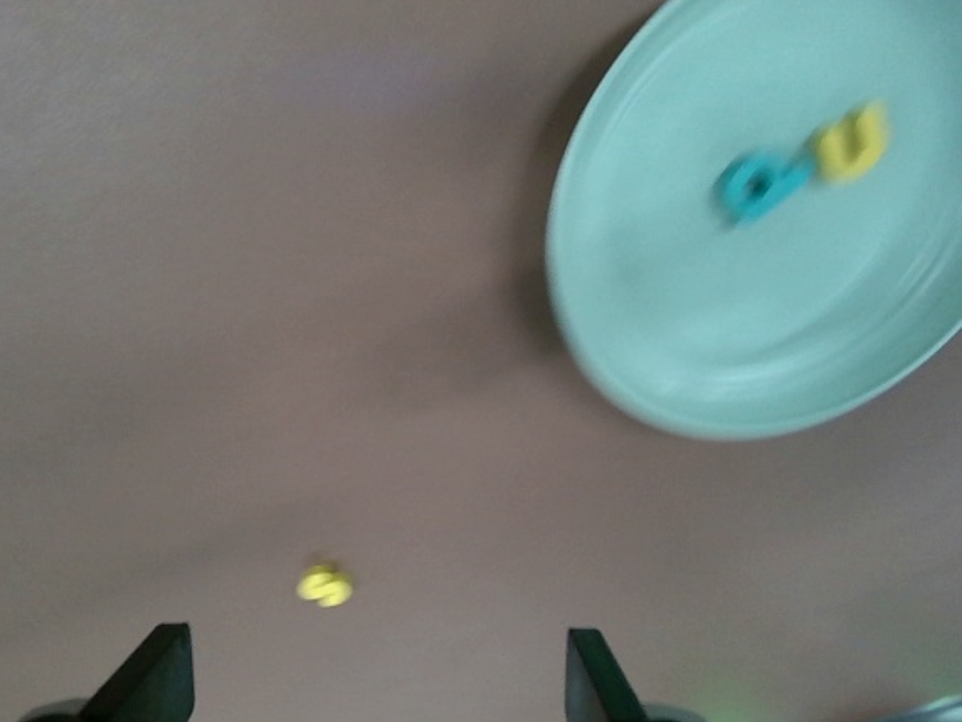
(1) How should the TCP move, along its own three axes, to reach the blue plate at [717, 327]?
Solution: right by 5.7 inches, up by 3.1 inches and forward by 5.7 inches
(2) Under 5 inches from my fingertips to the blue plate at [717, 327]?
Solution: no
